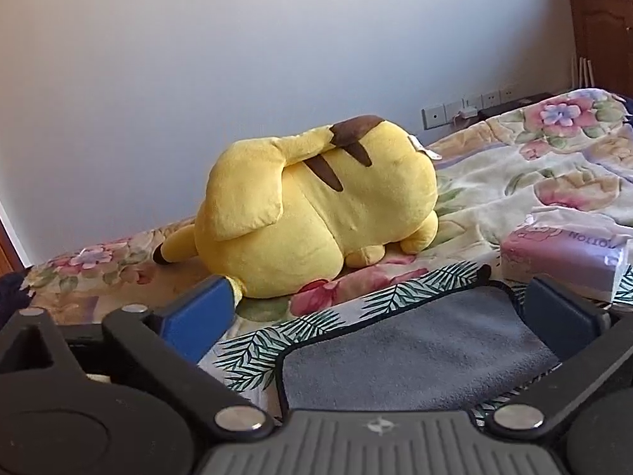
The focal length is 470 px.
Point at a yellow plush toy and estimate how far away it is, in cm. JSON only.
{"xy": [316, 206], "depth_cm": 69.0}
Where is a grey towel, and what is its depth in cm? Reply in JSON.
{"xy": [410, 353], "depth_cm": 50.0}
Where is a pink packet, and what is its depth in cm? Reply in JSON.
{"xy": [566, 253], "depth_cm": 53.2}
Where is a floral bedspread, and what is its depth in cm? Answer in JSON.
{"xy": [569, 170], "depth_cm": 87.0}
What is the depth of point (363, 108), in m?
1.756
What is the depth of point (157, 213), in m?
1.661
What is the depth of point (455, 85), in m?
1.821
